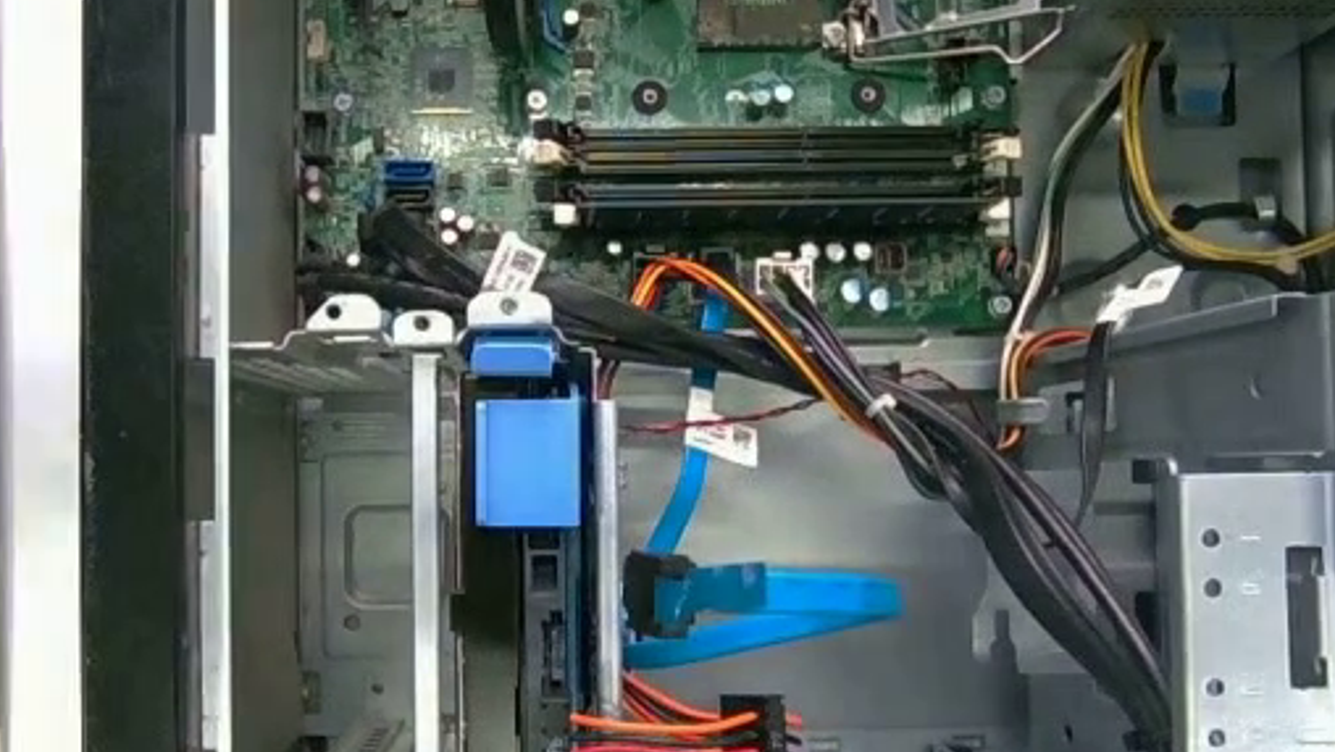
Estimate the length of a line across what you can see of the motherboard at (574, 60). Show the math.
Actual size: about 24.3 cm
Endpoints: (303, 60), (1013, 60)
Size in pixels = 1013 - 303 = 710 px
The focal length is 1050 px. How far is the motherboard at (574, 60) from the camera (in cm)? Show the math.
Distance from the camera = focal length * actual size / size in pixels = 1050 * 24.3 / 710 = 35.9 cm
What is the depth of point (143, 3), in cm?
20.1
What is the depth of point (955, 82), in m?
0.36
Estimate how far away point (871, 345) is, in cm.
36.3
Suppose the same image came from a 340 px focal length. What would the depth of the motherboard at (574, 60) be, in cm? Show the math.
Distance from the camera = focal length * actual size / size in pixels = 340 * 24.3 / 710 = 11.6 cm
